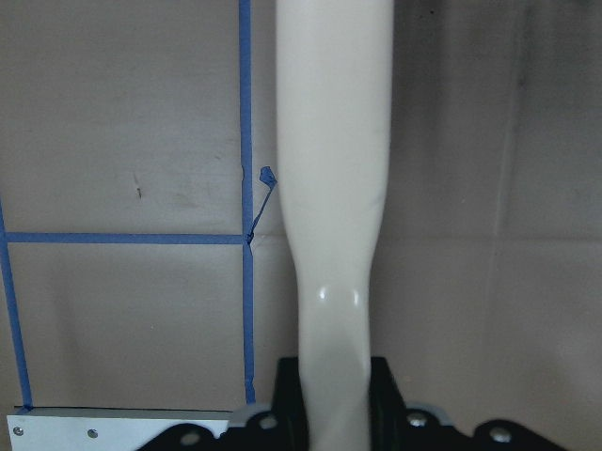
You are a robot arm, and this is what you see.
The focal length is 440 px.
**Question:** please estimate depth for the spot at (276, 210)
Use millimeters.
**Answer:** 414

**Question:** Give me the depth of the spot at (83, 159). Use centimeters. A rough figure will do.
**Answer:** 40

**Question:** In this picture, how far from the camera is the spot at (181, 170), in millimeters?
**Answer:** 406

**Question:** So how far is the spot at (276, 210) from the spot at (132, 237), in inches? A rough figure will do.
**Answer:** 6

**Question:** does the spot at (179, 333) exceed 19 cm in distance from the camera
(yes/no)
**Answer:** yes

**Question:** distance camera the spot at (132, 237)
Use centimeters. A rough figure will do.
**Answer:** 42

